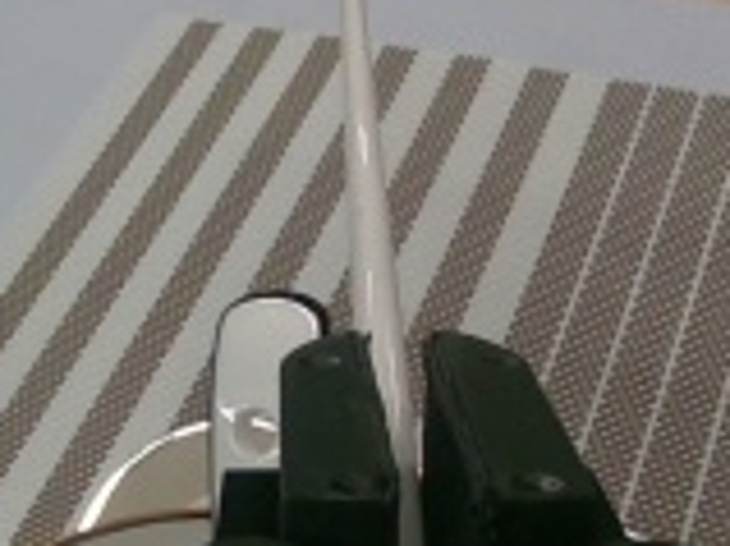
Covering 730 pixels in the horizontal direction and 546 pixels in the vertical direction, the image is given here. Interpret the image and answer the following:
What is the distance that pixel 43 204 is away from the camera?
11.49 inches

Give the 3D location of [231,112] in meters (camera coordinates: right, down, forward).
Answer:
(-0.040, -0.047, 0.301)

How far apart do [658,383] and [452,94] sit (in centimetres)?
10.8

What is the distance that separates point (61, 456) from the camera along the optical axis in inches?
9.35

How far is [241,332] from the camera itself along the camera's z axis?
142 mm

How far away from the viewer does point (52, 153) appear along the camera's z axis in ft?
1.000

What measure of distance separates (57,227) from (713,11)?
0.644 ft

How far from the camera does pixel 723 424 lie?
0.708 feet

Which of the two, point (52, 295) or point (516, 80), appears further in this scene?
point (516, 80)

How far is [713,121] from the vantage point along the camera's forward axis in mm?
268

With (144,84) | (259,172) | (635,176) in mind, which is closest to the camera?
(635,176)

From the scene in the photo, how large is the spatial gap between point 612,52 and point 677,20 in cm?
2.1

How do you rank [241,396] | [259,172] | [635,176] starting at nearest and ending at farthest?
1. [241,396]
2. [635,176]
3. [259,172]

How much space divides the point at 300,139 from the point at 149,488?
11.8 cm

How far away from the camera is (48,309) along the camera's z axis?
0.267 meters

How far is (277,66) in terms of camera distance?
31.1 centimetres

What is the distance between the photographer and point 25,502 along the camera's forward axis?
23.1 cm

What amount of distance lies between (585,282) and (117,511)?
0.122 m

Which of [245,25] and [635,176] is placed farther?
[245,25]

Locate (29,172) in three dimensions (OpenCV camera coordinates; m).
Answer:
(-0.102, -0.030, 0.301)

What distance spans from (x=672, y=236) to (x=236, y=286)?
0.110 m

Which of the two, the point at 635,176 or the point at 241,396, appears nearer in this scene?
the point at 241,396

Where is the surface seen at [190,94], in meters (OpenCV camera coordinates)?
(-0.054, -0.055, 0.310)
